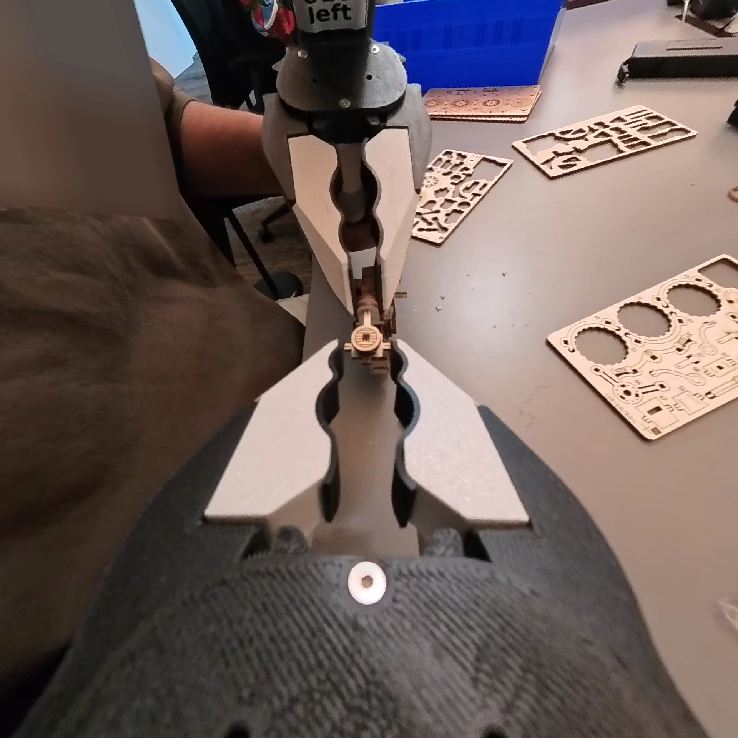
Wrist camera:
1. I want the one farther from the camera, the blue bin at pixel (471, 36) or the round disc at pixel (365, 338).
the blue bin
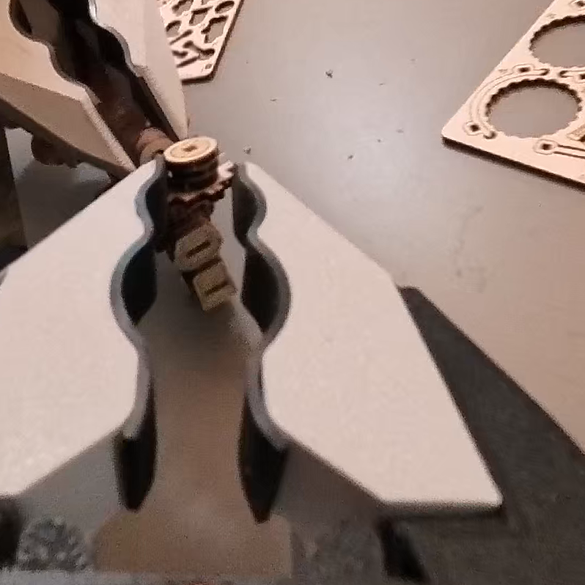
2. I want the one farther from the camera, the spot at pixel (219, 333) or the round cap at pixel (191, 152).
the spot at pixel (219, 333)
